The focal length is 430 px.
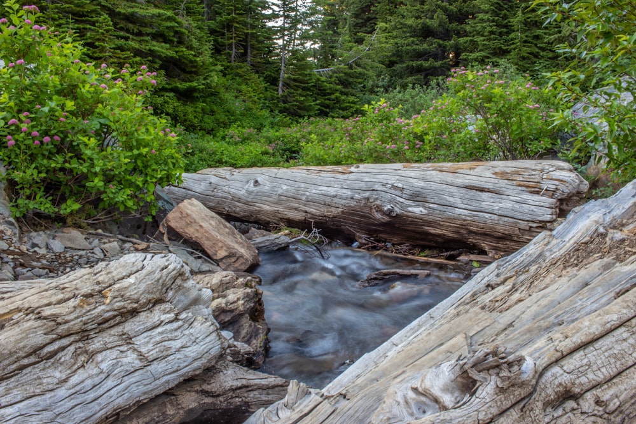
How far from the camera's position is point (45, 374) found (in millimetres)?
2018

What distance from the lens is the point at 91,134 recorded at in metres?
4.35

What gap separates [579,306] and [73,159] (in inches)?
168

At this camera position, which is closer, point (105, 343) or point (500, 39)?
point (105, 343)

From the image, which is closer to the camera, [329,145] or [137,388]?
[137,388]

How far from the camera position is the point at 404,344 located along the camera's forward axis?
2701mm

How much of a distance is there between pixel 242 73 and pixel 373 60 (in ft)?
20.4

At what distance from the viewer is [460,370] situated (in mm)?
1740

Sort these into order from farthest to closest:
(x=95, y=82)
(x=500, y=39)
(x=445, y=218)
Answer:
(x=500, y=39), (x=445, y=218), (x=95, y=82)

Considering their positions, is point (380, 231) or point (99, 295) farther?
point (380, 231)

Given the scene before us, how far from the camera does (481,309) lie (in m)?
2.77

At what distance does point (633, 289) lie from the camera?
2.17m

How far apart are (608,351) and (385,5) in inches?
959

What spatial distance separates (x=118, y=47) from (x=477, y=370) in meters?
11.7

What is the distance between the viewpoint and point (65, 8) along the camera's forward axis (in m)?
10.0

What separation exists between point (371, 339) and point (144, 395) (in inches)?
92.4

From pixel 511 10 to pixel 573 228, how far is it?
56.7ft

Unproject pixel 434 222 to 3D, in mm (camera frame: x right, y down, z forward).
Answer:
(1471, 128, 5398)

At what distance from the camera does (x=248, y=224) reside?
23.6 ft

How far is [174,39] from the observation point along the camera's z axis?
12047 millimetres

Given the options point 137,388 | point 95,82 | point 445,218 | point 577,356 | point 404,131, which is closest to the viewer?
point 577,356

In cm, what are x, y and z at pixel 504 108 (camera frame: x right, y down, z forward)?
(272, -151, 625)

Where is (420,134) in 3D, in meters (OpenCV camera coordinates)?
(1.80, -1.37, 7.55)
